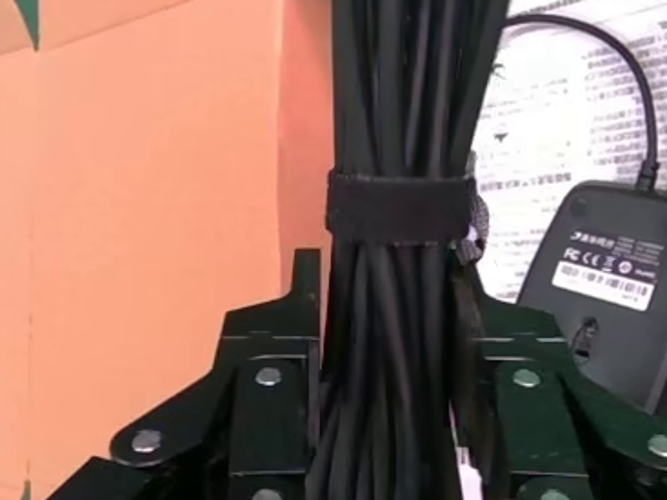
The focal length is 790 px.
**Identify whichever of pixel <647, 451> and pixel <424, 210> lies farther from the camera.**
Pixel <424, 210>

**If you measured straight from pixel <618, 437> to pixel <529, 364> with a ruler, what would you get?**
0.019 m

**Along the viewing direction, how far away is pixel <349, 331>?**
0.144 m

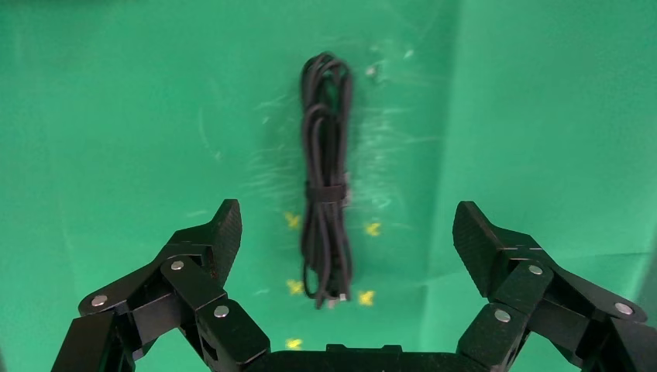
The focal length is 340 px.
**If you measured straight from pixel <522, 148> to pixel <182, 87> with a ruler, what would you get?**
0.255 m

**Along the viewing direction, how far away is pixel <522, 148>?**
0.237 m

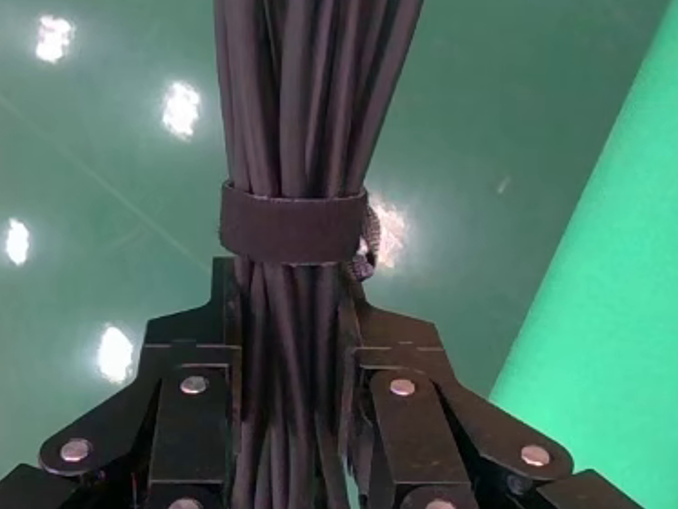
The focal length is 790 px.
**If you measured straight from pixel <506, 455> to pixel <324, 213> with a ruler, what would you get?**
0.048 m

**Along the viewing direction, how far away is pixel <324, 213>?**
0.134 m

